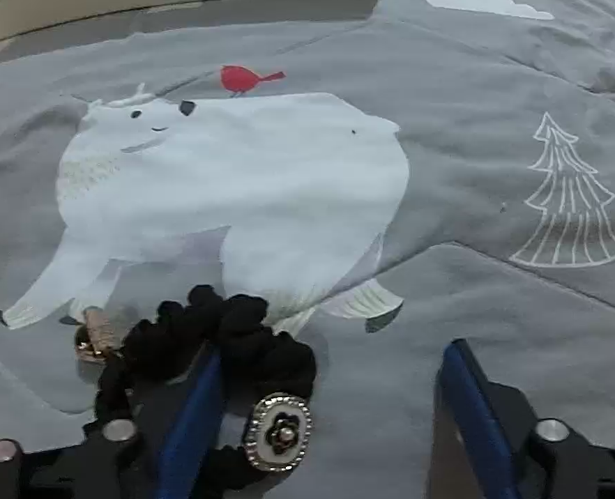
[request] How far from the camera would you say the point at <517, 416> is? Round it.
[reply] 8 centimeters.
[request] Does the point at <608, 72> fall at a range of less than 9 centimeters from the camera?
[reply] No.
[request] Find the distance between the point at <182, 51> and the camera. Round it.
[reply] 20 centimeters.
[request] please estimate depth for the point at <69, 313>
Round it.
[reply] 13 centimeters.
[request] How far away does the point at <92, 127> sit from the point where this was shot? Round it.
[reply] 17 centimeters.
